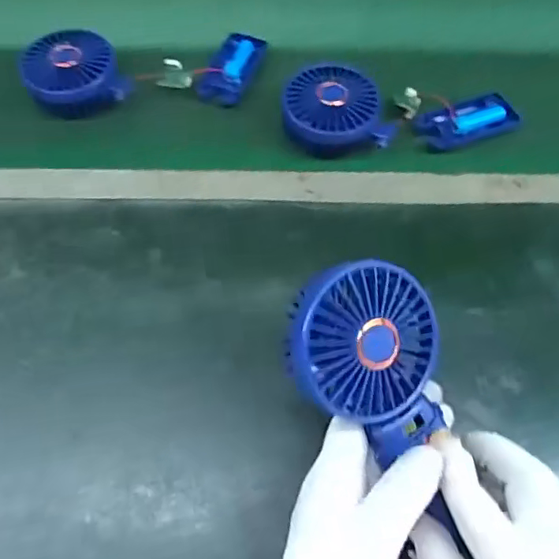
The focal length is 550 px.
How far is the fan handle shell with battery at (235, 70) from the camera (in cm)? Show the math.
Endpoints: (249, 35), (211, 102)
Actual size ≈ 7.8 cm
Size in pixels = √((249 - 211)² + (102 - 35)²) = 77 px
Depth = focal length · actual size / size in pixels = 550 · 7.8 / 77 = 55.7 cm
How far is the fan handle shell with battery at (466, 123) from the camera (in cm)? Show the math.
Endpoints: (419, 136), (514, 108)
Actual size ≈ 9.5 cm
Size in pixels = √((514 - 419)² + (136 - 108)²) = 99 px
Depth = focal length · actual size / size in pixels = 550 · 9.5 / 99 = 52.8 cm
